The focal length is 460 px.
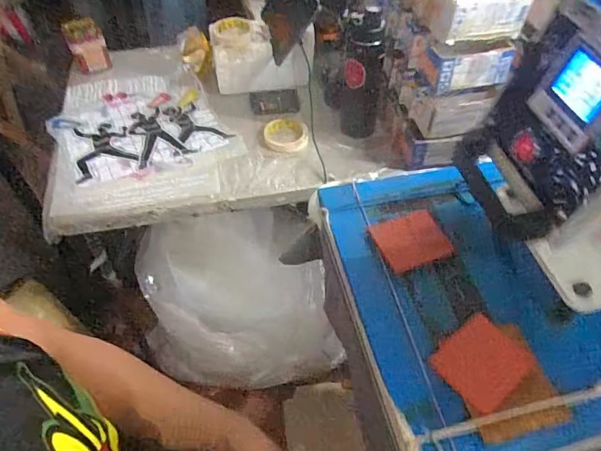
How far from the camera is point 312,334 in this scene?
117.8cm

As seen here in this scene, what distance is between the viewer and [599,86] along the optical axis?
349 mm

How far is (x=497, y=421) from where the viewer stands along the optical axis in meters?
0.454

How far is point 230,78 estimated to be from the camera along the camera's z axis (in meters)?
1.183

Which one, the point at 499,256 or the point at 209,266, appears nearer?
the point at 499,256

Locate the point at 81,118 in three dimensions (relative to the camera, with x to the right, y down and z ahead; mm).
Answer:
(-510, -250, 1111)

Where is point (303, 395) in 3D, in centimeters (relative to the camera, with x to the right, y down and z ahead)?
(0.9, 52.8, 143.9)

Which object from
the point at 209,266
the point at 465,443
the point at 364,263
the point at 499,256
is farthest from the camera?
the point at 209,266

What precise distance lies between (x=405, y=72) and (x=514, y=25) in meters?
0.224

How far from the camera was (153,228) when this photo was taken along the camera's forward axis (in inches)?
51.90

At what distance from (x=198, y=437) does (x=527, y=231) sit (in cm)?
40.1

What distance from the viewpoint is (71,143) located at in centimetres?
106.3

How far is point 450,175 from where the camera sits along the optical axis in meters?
0.685

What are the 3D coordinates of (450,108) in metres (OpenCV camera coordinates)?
(0.298, -0.231, 0.905)

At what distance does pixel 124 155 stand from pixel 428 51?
0.669m

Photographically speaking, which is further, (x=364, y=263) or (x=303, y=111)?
(x=303, y=111)

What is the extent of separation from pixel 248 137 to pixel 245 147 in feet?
0.143

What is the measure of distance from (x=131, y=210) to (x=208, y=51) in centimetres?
48.5

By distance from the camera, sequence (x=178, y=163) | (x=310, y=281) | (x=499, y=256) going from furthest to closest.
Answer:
(x=310, y=281) → (x=178, y=163) → (x=499, y=256)

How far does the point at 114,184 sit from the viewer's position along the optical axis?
971 millimetres

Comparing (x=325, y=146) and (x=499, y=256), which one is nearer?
(x=499, y=256)

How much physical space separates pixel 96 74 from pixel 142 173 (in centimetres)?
42.6

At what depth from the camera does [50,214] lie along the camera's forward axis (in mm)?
941
